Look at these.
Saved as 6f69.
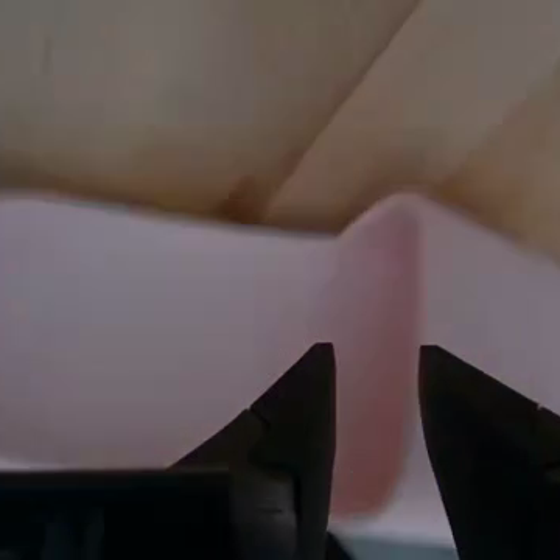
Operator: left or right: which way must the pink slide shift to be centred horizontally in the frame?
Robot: Right
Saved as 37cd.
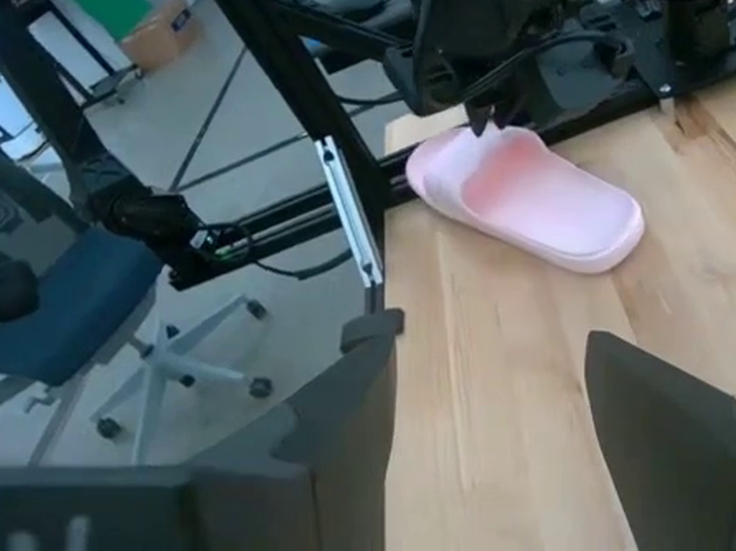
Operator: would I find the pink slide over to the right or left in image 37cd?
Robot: Right
